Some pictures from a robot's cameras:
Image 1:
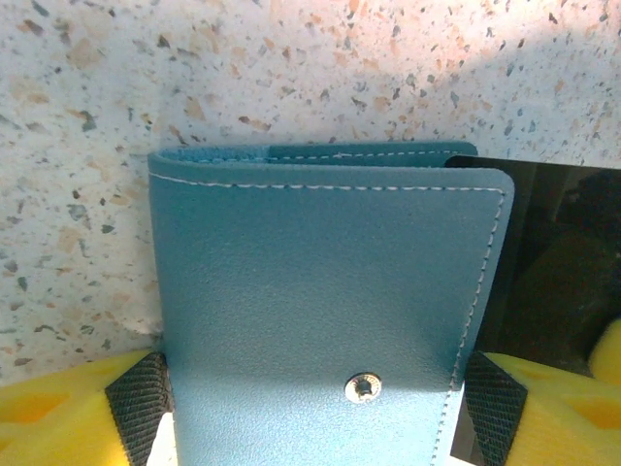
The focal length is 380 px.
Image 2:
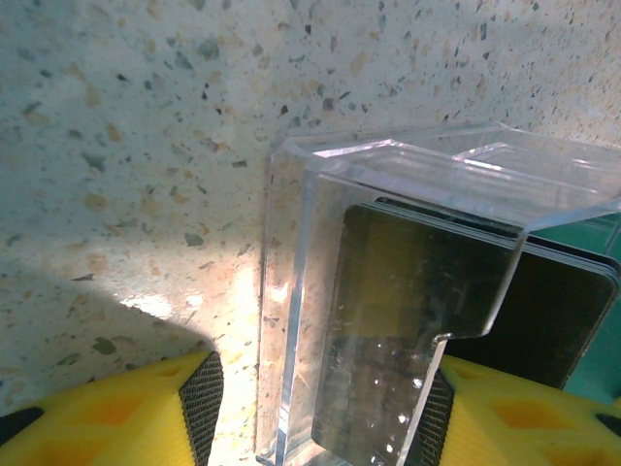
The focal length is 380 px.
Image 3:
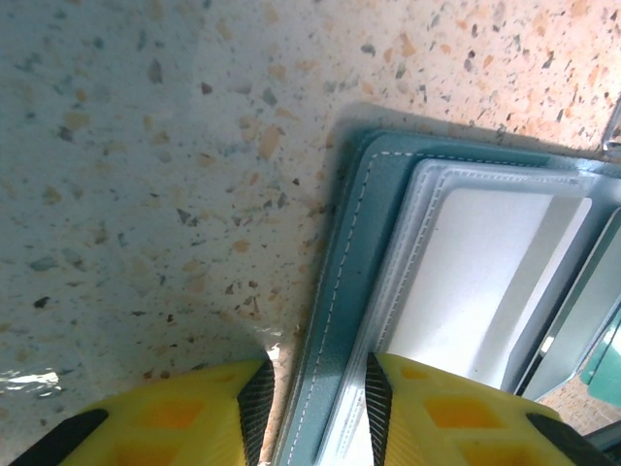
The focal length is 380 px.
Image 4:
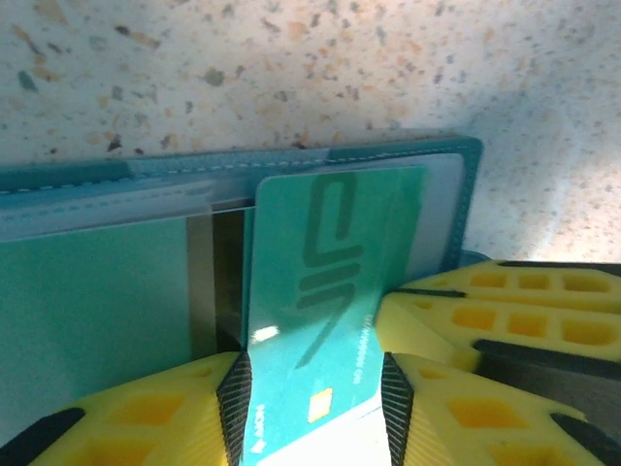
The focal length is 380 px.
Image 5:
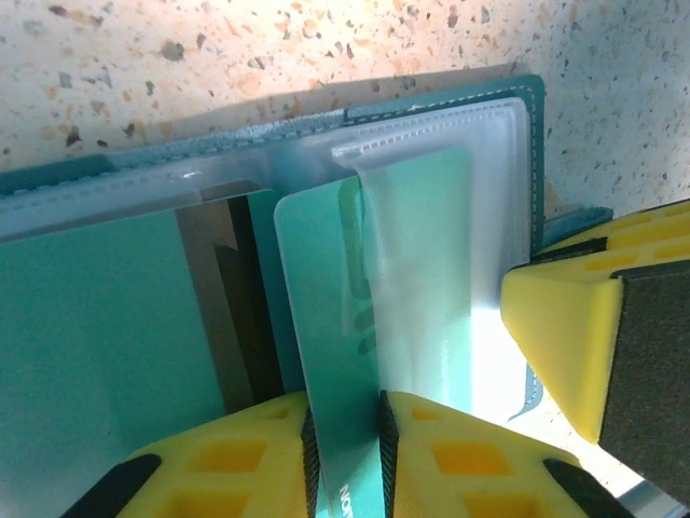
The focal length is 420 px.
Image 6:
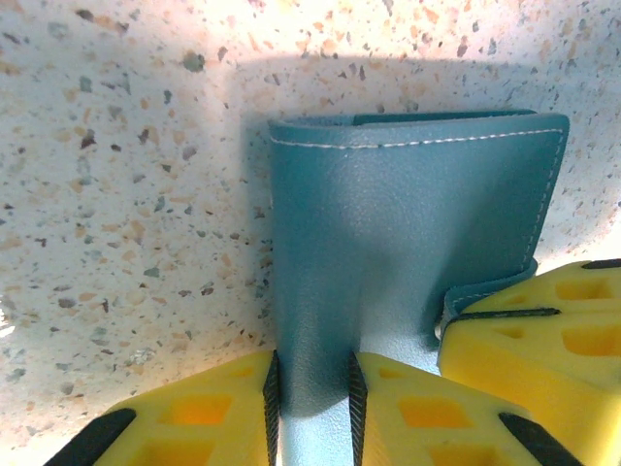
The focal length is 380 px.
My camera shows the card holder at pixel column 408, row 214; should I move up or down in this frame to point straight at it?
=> up
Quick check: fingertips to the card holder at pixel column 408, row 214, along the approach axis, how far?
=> 0.006 metres
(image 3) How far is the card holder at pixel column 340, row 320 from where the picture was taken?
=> 0.086 metres
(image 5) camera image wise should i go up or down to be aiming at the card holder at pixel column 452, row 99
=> up
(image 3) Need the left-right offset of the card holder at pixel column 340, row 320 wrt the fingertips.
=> right 0.005 metres
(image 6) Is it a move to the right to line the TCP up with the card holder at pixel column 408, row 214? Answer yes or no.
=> yes
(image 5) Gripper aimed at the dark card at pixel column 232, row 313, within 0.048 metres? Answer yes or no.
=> yes
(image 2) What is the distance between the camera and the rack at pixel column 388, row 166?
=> 0.087 metres
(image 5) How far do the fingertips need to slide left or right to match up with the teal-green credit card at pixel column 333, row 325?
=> left 0.003 metres
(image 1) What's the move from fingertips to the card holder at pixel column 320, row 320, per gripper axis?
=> right 0.001 metres, then up 0.020 metres, then back 0.004 metres
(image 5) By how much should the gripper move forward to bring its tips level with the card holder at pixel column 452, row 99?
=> 0.039 metres
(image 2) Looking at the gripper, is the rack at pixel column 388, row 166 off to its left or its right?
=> right
